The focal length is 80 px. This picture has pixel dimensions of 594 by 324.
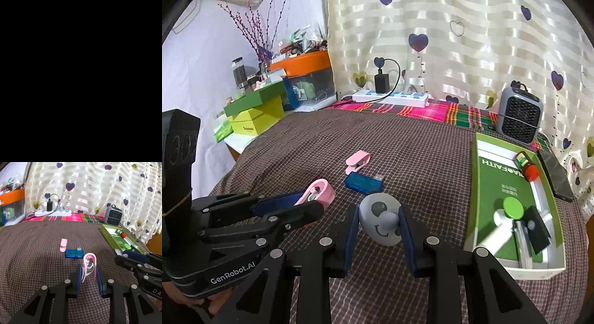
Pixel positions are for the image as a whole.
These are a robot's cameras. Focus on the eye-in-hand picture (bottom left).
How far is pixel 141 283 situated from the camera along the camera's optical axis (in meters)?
0.06

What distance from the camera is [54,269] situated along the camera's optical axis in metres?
0.17

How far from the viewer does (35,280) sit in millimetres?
137

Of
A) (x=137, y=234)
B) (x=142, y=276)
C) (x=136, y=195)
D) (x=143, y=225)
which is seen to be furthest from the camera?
(x=137, y=234)

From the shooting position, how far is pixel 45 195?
445 mm

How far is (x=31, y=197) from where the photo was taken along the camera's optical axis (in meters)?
0.41

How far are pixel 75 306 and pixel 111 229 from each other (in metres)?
0.38

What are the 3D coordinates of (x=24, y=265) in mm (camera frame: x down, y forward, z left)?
(56, 158, 152)

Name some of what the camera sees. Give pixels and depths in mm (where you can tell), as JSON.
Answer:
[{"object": "green box", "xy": [108, 235], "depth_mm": 303}, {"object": "blue USB stick", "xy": [74, 253], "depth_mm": 210}, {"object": "pink U-shaped clip", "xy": [90, 261]}]

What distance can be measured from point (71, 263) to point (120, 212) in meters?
0.42

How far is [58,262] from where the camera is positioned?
190mm

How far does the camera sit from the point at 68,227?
13.74 inches

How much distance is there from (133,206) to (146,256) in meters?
0.67

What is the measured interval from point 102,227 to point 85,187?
33.1 centimetres

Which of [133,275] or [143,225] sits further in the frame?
[143,225]

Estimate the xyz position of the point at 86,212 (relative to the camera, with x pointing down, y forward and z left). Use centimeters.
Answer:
(-24.4, 58.6, -4.0)

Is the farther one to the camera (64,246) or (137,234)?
(137,234)

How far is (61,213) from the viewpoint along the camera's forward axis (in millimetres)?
457
